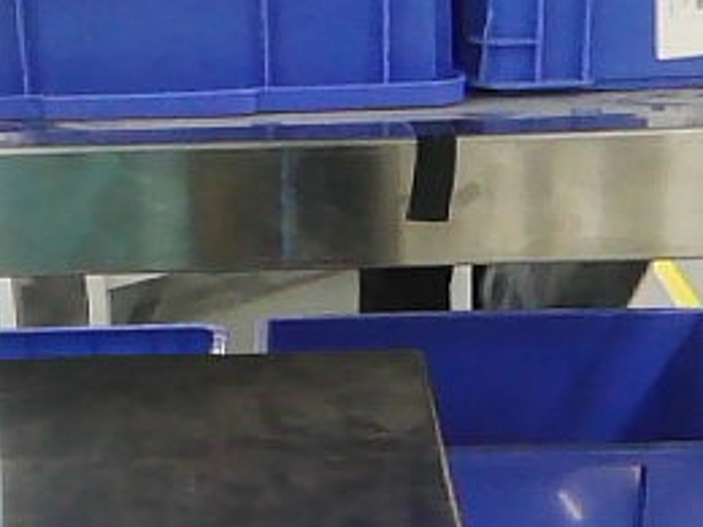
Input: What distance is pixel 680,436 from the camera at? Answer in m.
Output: Maybe 1.307 m.
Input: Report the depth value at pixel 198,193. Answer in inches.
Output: About 23.2 in.
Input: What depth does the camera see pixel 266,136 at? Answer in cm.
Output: Roughly 60.9 cm from the viewpoint.
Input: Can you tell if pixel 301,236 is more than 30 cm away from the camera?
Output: Yes.
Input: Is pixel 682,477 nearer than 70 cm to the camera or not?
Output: No.
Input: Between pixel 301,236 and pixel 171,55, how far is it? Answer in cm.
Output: About 20.3 cm.
